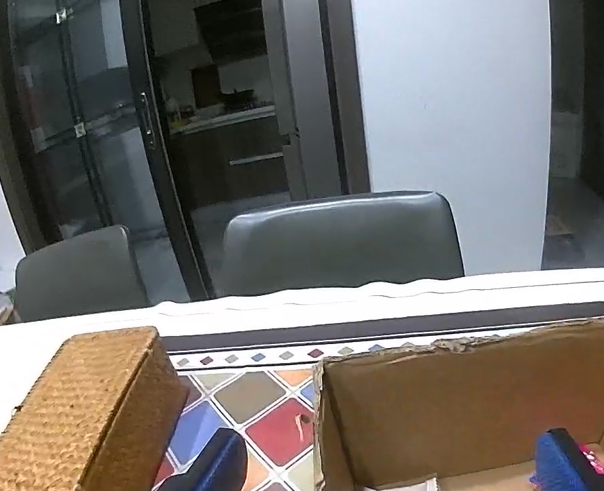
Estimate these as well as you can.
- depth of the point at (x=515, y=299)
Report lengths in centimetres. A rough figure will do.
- About 50 centimetres from the camera.
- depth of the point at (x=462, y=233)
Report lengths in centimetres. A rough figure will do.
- About 132 centimetres from the camera.
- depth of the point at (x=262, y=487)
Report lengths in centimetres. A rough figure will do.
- About 32 centimetres from the camera.
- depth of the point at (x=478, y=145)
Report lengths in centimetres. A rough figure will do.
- About 119 centimetres from the camera.
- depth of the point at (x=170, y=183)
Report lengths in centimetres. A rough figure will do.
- About 151 centimetres from the camera.
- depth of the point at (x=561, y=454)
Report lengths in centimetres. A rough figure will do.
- About 8 centimetres from the camera.
